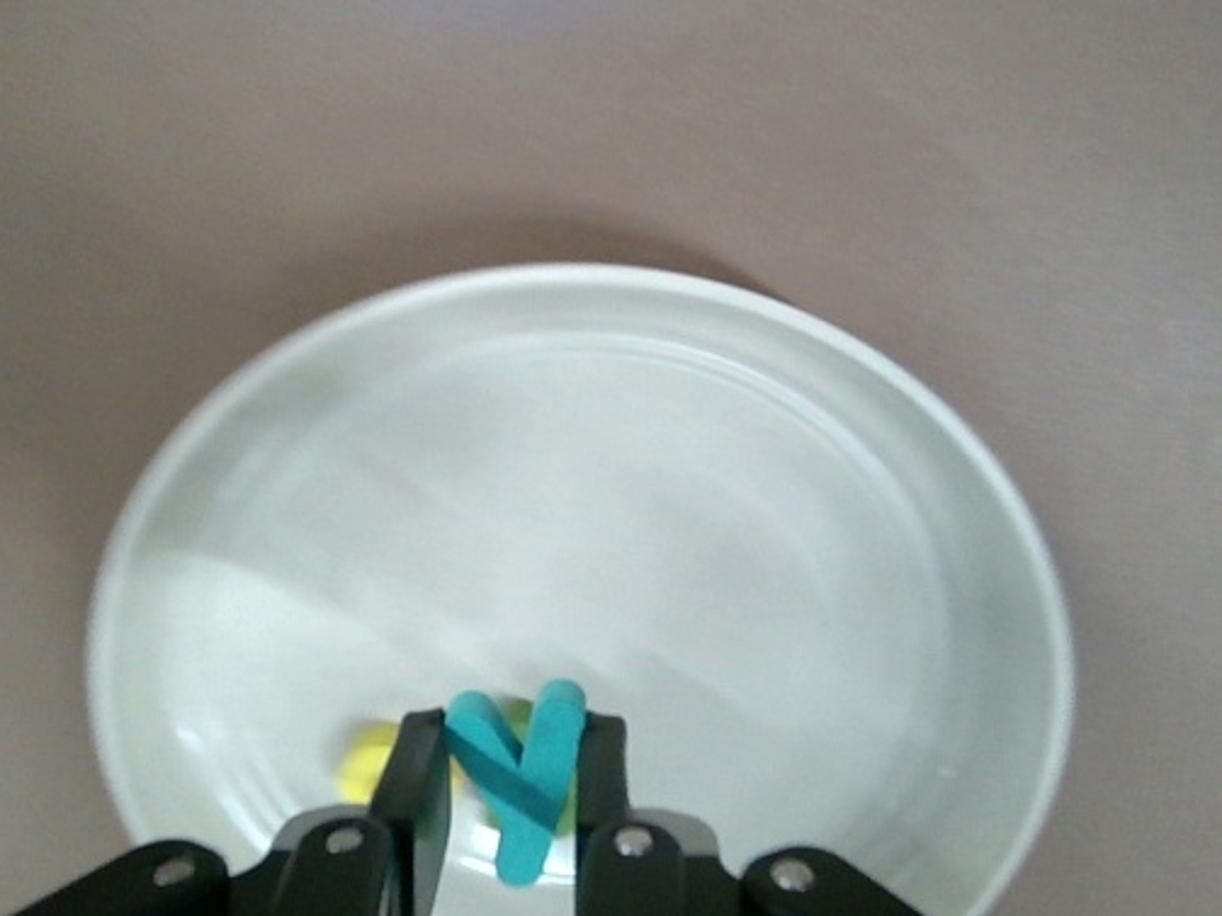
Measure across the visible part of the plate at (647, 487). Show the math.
Physical size ~ 18.4 cm
Edge pixels: (110, 539), (1068, 623)
Size in pixels = sqrt((1068 - 110)**2 + (623 - 539)**2) = 962 px
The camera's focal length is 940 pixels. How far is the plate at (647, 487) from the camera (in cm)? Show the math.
Depth = focal length * physical size / size in pixels = 940 * 18.4 / 962 = 18.0 cm
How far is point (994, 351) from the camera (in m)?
0.190
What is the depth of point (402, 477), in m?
0.196
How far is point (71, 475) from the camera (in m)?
0.201
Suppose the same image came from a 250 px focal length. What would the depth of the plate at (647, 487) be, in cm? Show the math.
Depth = focal length * physical size / size in pixels = 250 * 18.4 / 962 = 4.8 cm
